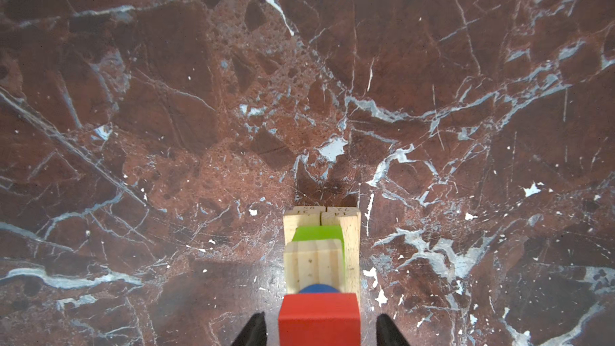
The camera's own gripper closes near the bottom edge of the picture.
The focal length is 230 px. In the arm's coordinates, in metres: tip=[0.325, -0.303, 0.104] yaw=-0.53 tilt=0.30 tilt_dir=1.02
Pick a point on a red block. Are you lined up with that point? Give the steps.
Red block: at (319, 321)
Where the gripper would land: (321, 330)
Gap right in the picture ≈ -0.001 m
Gap up in the picture ≈ 0.011 m
Picture right, in the arm's axes = (cos(yaw), sin(yaw)) = (cos(-0.53), sin(-0.53)) = (0.863, -0.506)
Picture up, in the arm's axes = (-sin(yaw), cos(yaw)) = (0.506, 0.863)
Move = gap right × picture right + gap up × picture up = -0.001 × (0.863, -0.506) + 0.011 × (0.506, 0.863) = (0.005, 0.010) m
New position = tip + move = (0.325, -0.303) + (0.005, 0.010) = (0.330, -0.293) m
Distance to move = √(0.005² + 0.010²) = 0.011 m
Lined up (within 0.02 m)? 0.011 < 0.02, so yes
